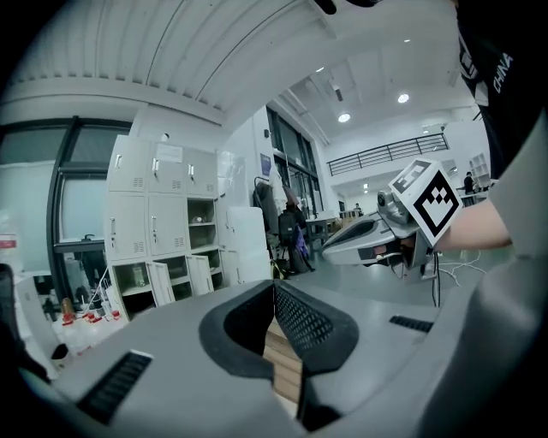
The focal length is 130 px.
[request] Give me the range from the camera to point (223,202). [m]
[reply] approximately 1.045 m
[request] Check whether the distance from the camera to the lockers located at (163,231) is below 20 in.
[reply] no
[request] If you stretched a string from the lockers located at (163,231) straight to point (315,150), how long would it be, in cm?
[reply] approximately 658.9 cm
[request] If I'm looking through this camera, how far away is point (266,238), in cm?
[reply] approximately 174.9 cm
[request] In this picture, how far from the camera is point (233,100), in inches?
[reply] approximately 61.2 in
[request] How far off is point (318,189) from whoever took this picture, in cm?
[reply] approximately 562.3 cm
